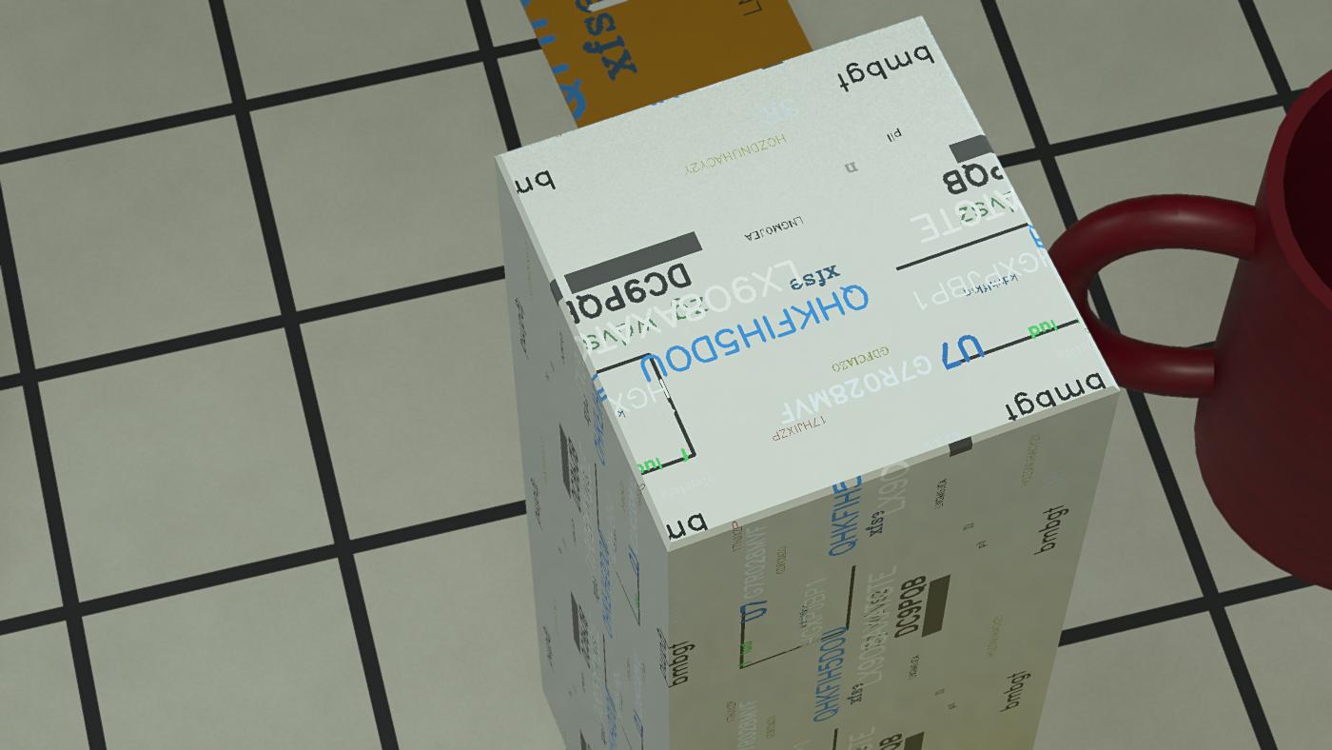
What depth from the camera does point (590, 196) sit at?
0.459 metres

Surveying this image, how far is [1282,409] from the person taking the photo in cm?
59.8

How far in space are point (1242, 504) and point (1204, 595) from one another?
19mm

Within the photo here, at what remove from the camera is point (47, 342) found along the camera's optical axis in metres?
0.667

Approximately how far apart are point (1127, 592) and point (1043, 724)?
0.033m

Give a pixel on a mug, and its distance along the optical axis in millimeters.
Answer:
(1257,342), 595 millimeters

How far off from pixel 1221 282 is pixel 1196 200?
89 mm

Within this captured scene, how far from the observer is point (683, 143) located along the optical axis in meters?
0.463

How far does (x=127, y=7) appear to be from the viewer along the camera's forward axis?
708 mm

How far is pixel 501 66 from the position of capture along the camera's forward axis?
70.0 centimetres

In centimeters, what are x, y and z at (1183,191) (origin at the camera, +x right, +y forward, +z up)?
(10.9, 68.3, 3.9)

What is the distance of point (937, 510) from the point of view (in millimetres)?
455

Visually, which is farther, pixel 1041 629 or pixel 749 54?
pixel 749 54

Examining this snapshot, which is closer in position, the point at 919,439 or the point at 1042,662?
the point at 919,439

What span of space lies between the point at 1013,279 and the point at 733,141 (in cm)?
4.5

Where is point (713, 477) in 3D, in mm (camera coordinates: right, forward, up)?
(6, 437, -14)

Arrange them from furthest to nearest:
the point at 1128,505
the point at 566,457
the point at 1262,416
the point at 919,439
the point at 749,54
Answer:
the point at 749,54, the point at 1128,505, the point at 1262,416, the point at 566,457, the point at 919,439

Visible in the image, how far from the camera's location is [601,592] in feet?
1.658
